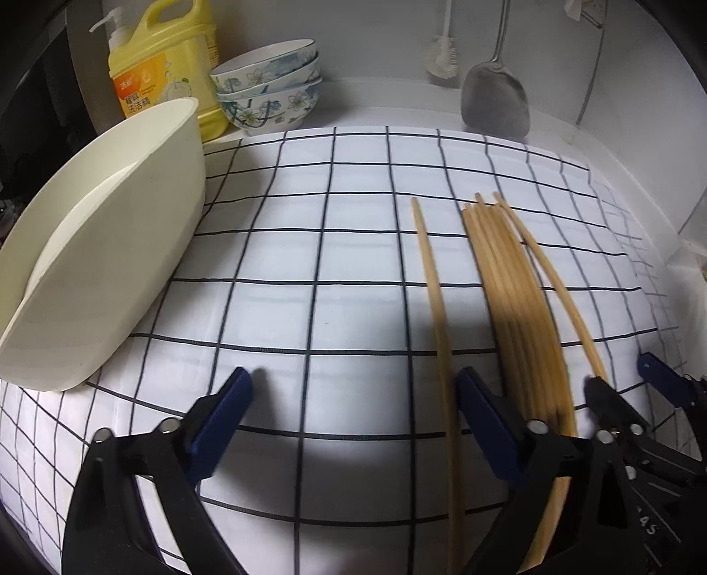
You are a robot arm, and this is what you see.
When the surface at (565, 227) and the surface at (200, 369) are compared by distance to the camera, the closer is the surface at (200, 369).
In camera coordinates, the surface at (442, 248) has a depth of 0.158 m.
Of the surface at (509, 120) and the surface at (268, 323), nearest the camera position is the surface at (268, 323).
The actual distance between the surface at (200, 369) and the surface at (442, 248) is close to 0.152 m.
The image puts the surface at (390, 421) at a depth of 0.106 m.
The estimated distance from the surface at (565, 227) to the surface at (166, 430) is 0.281 m.
The distance between the camera and the surface at (166, 430) comes out to 0.060 m.
